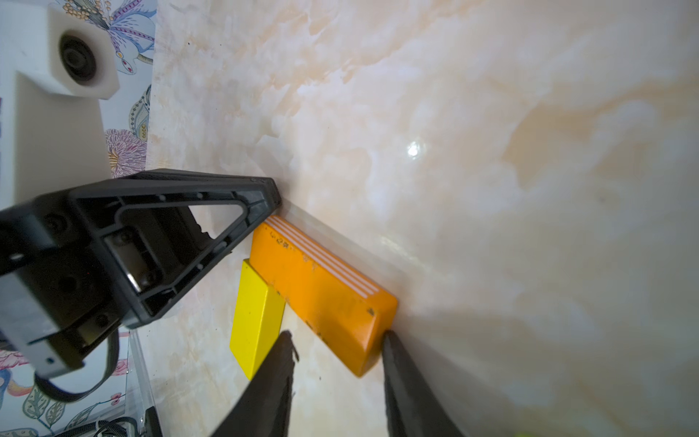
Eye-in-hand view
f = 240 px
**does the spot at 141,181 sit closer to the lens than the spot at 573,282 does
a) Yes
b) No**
b

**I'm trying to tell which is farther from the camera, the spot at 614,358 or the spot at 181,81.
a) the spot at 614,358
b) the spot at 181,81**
b

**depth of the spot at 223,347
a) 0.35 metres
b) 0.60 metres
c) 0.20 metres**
c

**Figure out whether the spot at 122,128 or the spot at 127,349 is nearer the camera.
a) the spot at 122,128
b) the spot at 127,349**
a

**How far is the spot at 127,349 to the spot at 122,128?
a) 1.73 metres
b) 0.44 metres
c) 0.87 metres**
b

